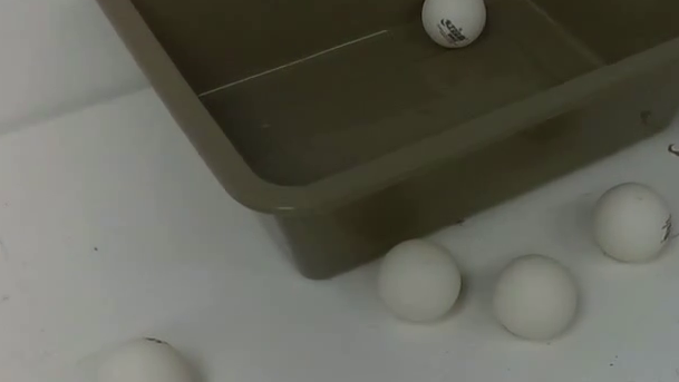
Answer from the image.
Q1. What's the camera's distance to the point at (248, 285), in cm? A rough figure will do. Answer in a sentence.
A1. In camera coordinates, the point at (248, 285) has a depth of 52 cm.

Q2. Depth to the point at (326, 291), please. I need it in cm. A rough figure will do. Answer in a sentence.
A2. Seen from the camera, the point at (326, 291) lies at a depth of 51 cm.

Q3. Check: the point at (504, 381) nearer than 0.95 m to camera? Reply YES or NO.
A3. YES

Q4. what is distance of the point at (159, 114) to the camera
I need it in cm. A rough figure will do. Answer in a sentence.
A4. Relative to the camera, the point at (159, 114) sits at a depth of 62 cm.

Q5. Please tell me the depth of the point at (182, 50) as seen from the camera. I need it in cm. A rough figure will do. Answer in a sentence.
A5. Relative to the camera, the point at (182, 50) sits at a depth of 59 cm.

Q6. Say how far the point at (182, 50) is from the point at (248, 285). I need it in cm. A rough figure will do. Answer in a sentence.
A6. Taking depth into account, the point at (182, 50) and the point at (248, 285) are 15 cm apart.

